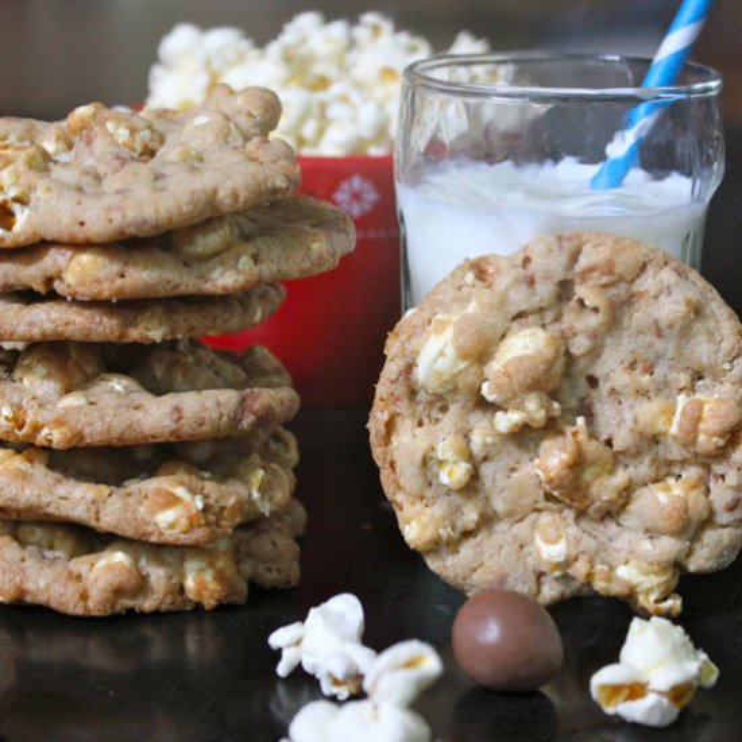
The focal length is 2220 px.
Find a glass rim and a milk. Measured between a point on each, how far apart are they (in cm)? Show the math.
Glass rim: pixel (548, 93), depth ≈ 48.2 cm
Milk: pixel (534, 211), depth ≈ 49.7 cm
Offset across the image ≈ 2.4 cm
Depth offset = 49.7 - 48.2 = 1.5 cm
Straight-line distance = sqrt(offset across the image^2 + depth offset^2) = sqrt(2.4^2 + 1.5^2) = 2.8 cm
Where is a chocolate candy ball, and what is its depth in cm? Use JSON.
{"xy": [506, 641], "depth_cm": 42.7}
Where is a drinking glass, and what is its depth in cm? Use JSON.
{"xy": [548, 157], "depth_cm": 51.2}
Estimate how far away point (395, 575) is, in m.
0.486
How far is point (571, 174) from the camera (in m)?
0.508
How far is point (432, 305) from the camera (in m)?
0.465
